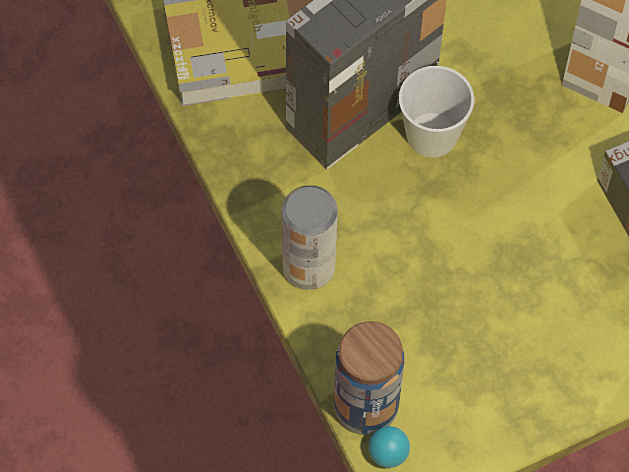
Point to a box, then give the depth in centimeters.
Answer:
(354, 68), 210.8 centimeters

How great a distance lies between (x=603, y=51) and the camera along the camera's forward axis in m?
2.20

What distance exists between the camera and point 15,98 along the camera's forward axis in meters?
3.12

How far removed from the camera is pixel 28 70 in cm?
314.3

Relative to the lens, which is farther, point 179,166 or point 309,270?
point 179,166

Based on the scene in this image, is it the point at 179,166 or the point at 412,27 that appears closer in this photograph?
the point at 412,27

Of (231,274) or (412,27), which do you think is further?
(231,274)

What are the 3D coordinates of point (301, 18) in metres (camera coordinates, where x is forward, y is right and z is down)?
(2.080, -0.013, -0.205)

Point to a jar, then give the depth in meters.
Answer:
(368, 377), 2.005 meters

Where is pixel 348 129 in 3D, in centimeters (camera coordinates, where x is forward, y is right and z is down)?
(221.3, 3.4, -10.7)

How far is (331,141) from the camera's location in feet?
7.23

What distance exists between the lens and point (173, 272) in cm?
300.9

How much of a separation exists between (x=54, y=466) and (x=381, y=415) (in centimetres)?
90.6

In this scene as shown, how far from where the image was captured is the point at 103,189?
306.2 centimetres

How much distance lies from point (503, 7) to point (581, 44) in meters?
0.15

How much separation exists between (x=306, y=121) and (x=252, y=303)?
81.0 cm

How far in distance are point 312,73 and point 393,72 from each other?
110 millimetres

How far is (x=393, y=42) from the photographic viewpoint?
2130 mm

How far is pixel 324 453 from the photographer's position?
9.510 feet
